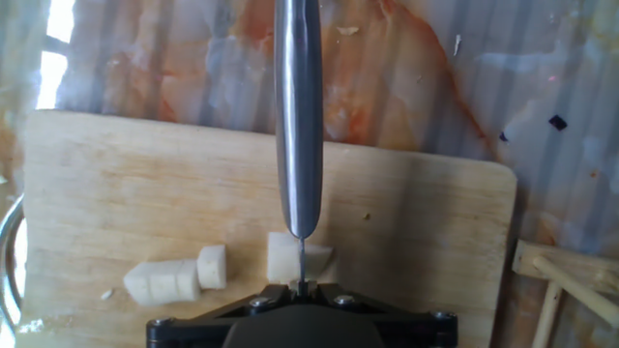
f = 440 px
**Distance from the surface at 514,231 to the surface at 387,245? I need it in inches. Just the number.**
3.6

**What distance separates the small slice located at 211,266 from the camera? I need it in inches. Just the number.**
10.8

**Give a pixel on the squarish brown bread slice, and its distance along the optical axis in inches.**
Not in the image

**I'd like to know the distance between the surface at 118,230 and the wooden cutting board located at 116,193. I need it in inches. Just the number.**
1.0

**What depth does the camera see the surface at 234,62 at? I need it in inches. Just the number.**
12.0

